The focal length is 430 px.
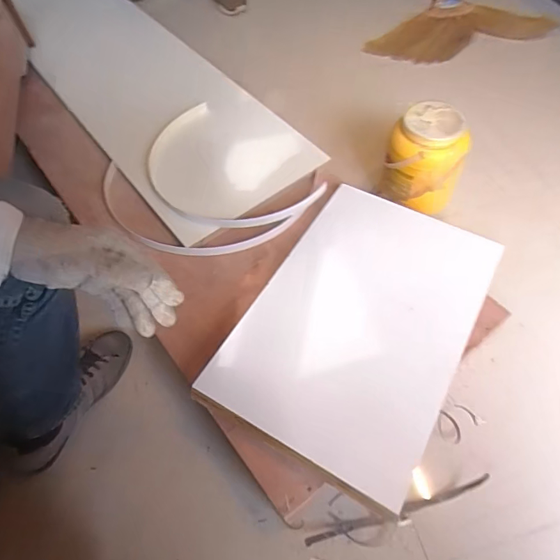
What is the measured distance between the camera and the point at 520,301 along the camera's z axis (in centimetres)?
84.8

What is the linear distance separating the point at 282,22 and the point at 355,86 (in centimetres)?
47.4

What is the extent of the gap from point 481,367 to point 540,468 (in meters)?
0.18

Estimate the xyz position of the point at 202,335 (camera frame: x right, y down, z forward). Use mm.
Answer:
(-131, 95, 725)

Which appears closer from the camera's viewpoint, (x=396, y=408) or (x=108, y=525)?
(x=396, y=408)

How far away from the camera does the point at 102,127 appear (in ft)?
4.72

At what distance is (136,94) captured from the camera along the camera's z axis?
1.35 metres

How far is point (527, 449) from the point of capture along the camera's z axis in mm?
707

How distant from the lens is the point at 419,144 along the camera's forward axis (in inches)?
31.99

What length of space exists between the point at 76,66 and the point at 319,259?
124.7cm

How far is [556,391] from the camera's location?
764 mm

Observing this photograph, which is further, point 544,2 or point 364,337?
point 544,2

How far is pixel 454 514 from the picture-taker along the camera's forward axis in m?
0.66

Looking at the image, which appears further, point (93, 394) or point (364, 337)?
point (93, 394)

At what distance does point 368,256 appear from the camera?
0.75 metres

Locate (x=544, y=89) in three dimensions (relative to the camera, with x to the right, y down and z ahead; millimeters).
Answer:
(704, -507, 1137)

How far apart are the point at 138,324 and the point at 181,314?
11.70 inches

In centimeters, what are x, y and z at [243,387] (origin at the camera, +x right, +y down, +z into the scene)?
(-5.3, 15.8, 62.8)

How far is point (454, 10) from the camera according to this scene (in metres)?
1.32

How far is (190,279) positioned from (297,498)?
406 millimetres

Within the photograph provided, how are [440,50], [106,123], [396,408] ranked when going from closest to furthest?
[396,408] < [440,50] < [106,123]

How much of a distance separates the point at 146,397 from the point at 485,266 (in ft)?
2.12

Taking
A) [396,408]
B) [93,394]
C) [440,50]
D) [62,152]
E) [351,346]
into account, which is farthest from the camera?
[440,50]
